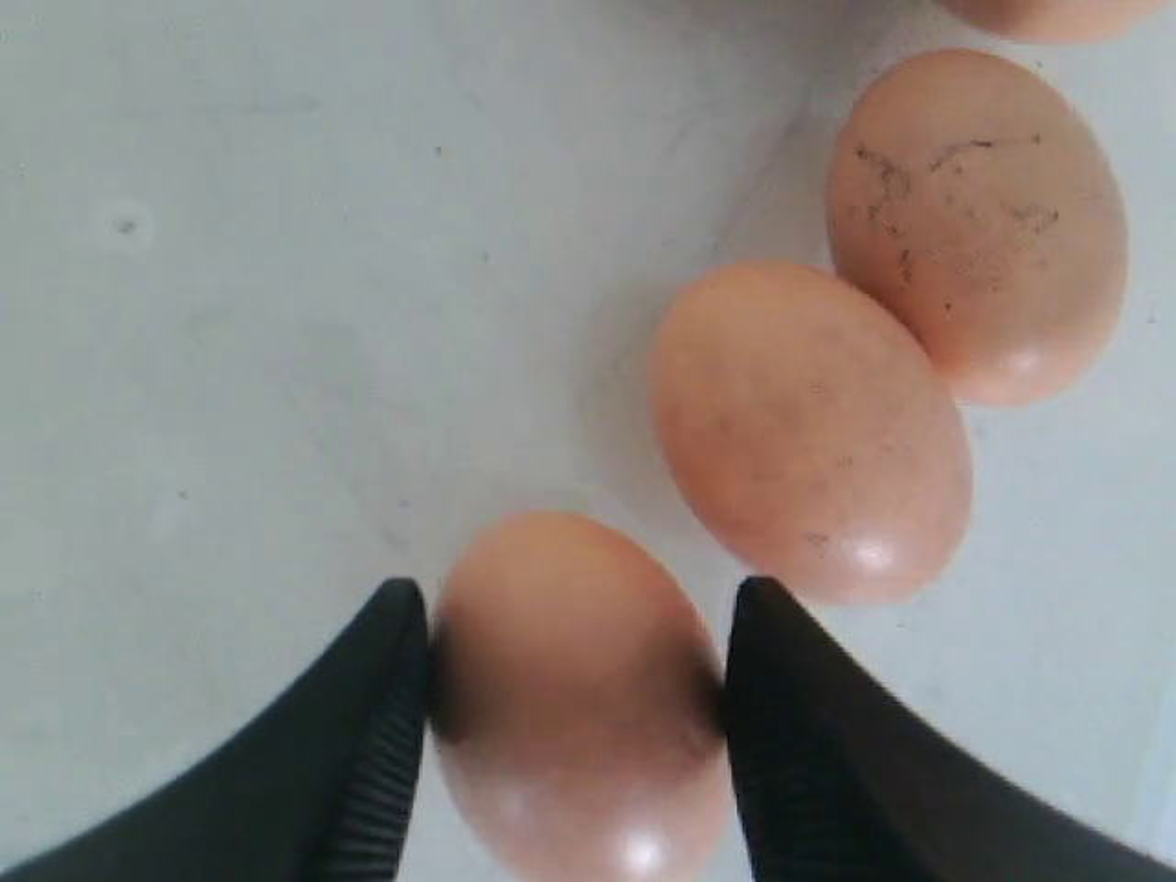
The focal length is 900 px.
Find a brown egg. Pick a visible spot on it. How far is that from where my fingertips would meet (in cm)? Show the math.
Where the fingertips would meet: at (581, 643), depth ≈ 12.0 cm
Brown egg: at (568, 699), depth ≈ 9.3 cm
Ahead = object depth - fingertip depth = 9.3 - 12.0 = -2.7 cm
Right of the fingertips ≈ -0.1 cm
Down from the fingertips ≈ -0.1 cm
Straight-line distance = √(ahead² + right² + down²) = √((-2.7)² + (-0.1)² + (-0.1)²) = 2.7 cm
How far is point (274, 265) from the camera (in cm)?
14.3
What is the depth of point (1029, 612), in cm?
19.5
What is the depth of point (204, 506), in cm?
14.2
